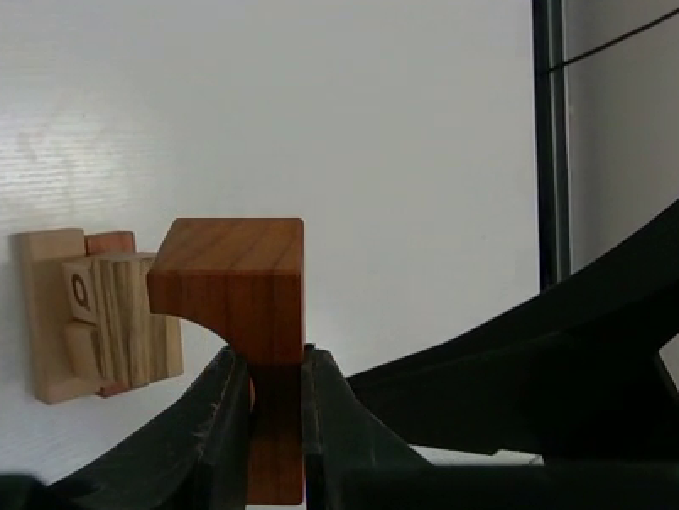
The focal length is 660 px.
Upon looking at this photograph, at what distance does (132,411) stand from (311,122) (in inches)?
9.31

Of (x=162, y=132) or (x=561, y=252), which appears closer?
(x=162, y=132)

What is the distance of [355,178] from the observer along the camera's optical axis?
0.521m

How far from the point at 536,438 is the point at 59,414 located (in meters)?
0.263

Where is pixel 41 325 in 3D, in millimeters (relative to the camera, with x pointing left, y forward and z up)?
(153, 329, -36)

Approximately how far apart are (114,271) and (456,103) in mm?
413

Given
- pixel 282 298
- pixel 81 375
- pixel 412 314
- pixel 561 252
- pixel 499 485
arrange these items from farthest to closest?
pixel 561 252 > pixel 412 314 > pixel 81 375 > pixel 282 298 > pixel 499 485

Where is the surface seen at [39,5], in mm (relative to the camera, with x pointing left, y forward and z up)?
(154, 333, 128)

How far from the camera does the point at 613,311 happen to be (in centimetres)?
16.0

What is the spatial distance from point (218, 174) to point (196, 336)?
10.4cm

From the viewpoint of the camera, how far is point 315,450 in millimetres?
84

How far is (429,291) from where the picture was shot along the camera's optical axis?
23.81 inches

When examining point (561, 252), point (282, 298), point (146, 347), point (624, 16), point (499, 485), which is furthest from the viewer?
point (561, 252)

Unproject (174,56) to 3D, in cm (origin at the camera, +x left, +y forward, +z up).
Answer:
(9.9, 39.4, 11.9)

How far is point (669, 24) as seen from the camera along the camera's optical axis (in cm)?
83.2

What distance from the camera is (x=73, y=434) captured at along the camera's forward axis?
0.355 meters

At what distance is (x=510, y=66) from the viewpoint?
69.2 cm

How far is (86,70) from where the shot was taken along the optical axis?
1.159 ft

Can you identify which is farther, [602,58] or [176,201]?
[602,58]

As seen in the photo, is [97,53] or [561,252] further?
[561,252]

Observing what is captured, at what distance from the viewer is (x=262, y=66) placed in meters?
0.446

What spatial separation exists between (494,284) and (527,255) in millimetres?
79

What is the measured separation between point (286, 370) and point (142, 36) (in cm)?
30.2
